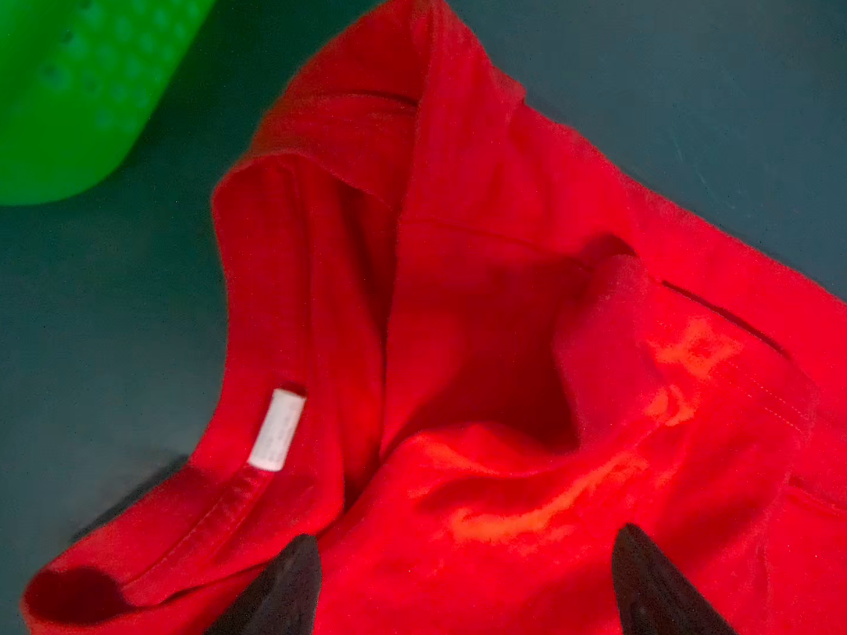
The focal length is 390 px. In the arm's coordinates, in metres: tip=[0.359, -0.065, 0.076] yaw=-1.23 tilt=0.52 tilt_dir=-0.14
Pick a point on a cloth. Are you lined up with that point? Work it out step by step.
Cloth: at (562, 370)
Going straight down, the gripper lands at: (424, 449)
Error right in the picture ≈ 0.050 m
Error up in the picture ≈ 0.026 m
Picture right, in the arm's axes = (cos(yaw), sin(yaw)) = (cos(-1.23), sin(-1.23)) = (0.334, -0.942)
Picture up, in the arm's axes = (-sin(yaw), cos(yaw)) = (0.942, 0.334)
Move = error right * picture right + error up * picture up = 0.050 * (0.334, -0.942) + 0.026 * (0.942, 0.334) = (0.041, -0.038) m
Goal = tip + move = (0.359, -0.065) + (0.041, -0.038) = (0.400, -0.103) m
Length of the move = sqrt(0.041^2 + (-0.038)^2) = 0.056 m
Lined up (within 0.02 m)? 0.056 >= 0.02, so no
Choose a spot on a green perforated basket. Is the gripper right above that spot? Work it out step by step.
Green perforated basket: at (69, 31)
Going straight down, the gripper lands at: (424, 449)
Error right in the picture ≈ -0.086 m
Error up in the picture ≈ 0.109 m
Picture right, in the arm's axes = (cos(yaw), sin(yaw)) = (cos(-1.23), sin(-1.23)) = (0.334, -0.942)
Picture up, in the arm's axes = (-sin(yaw), cos(yaw)) = (0.942, 0.334)
Move = error right * picture right + error up * picture up = -0.086 * (0.334, -0.942) + 0.109 * (0.942, 0.334) = (0.074, 0.117) m
Goal = tip + move = (0.359, -0.065) + (0.074, 0.117) = (0.433, 0.052) m
Length of the move = sqrt(0.074^2 + 0.117^2) = 0.138 m
Lined up (within 0.02 m)? 0.138 >= 0.02, so no
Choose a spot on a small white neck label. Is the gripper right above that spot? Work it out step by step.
Small white neck label: at (287, 404)
Going straight down, the gripper lands at: (424, 449)
Error right in the picture ≈ -0.047 m
Error up in the picture ≈ 0.017 m
Picture right, in the arm's axes = (cos(yaw), sin(yaw)) = (cos(-1.23), sin(-1.23)) = (0.334, -0.942)
Picture up, in the arm's axes = (-sin(yaw), cos(yaw)) = (0.942, 0.334)
Move = error right * picture right + error up * picture up = -0.047 * (0.334, -0.942) + 0.017 * (0.942, 0.334) = (0.000, 0.050) m
Goal = tip + move = (0.359, -0.065) + (0.000, 0.050) = (0.359, -0.015) m
Length of the move = sqrt(0.000^2 + 0.050^2) = 0.050 m
Lined up (within 0.02 m)? 0.050 >= 0.02, so no
